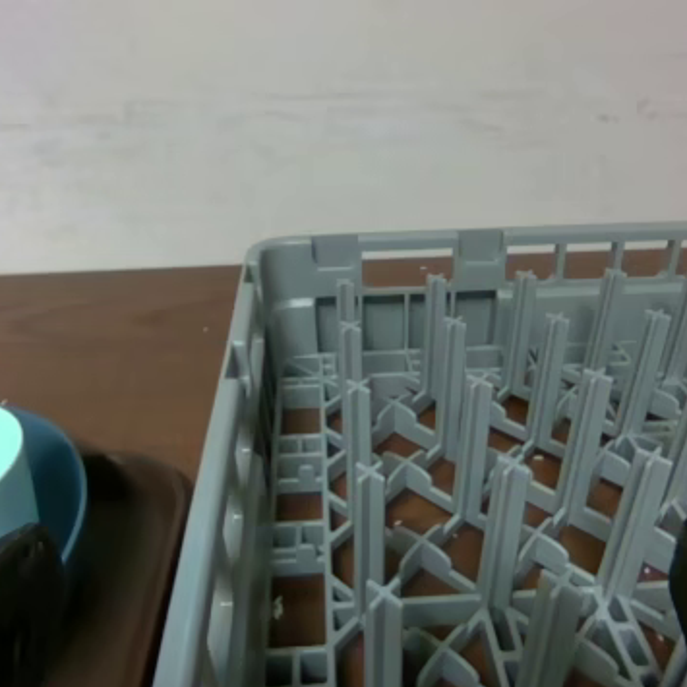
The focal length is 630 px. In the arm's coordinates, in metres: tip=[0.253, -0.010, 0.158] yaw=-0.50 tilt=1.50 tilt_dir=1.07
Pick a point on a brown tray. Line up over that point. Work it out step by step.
Brown tray: pixel (101, 664)
Going straight down, the gripper lands: below the picture
Offset right in the picture ≈ -0.111 m
Offset up in the picture ≈ 0.095 m
Picture right, in the arm's axes = (cos(yaw), sin(yaw)) = (cos(-0.50), sin(-0.50)) = (0.878, -0.479)
Picture up, in the arm's axes = (-sin(yaw), cos(yaw)) = (0.479, 0.878)
Move = offset right * picture right + offset up * picture up = -0.111 * (0.878, -0.479) + 0.095 * (0.479, 0.878) = (-0.052, 0.137) m
New position = tip + move = (0.253, -0.010) + (-0.052, 0.137) = (0.201, 0.127) m
Length of the move = sqrt((-0.052)^2 + 0.137^2) = 0.147 m
Lined up already (within 0.02 m)? 0.147 >= 0.02, so no
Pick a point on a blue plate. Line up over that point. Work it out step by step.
Blue plate: pixel (59, 477)
Going straight down, the gripper lands: below the picture
Offset right in the picture ≈ -0.147 m
Offset up in the picture ≈ 0.166 m
Picture right, in the arm's axes = (cos(yaw), sin(yaw)) = (cos(-0.50), sin(-0.50)) = (0.878, -0.479)
Picture up, in the arm's axes = (-sin(yaw), cos(yaw)) = (0.479, 0.878)
Move = offset right * picture right + offset up * picture up = -0.147 * (0.878, -0.479) + 0.166 * (0.479, 0.878) = (-0.050, 0.216) m
New position = tip + move = (0.253, -0.010) + (-0.050, 0.216) = (0.203, 0.206) m
Length of the move = sqrt((-0.050)^2 + 0.216^2) = 0.222 m
Lined up already (within 0.02 m)? 0.222 >= 0.02, so no
